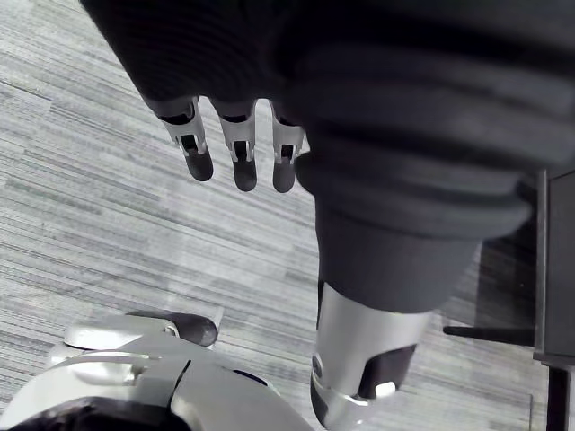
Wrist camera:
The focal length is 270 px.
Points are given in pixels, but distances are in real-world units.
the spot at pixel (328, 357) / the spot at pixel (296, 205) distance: 606 mm
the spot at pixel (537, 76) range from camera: 36 mm
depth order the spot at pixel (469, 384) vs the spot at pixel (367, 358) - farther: the spot at pixel (469, 384)
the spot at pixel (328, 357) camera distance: 82 mm
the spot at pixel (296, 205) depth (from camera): 682 mm
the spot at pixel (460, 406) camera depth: 746 mm
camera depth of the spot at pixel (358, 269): 62 mm
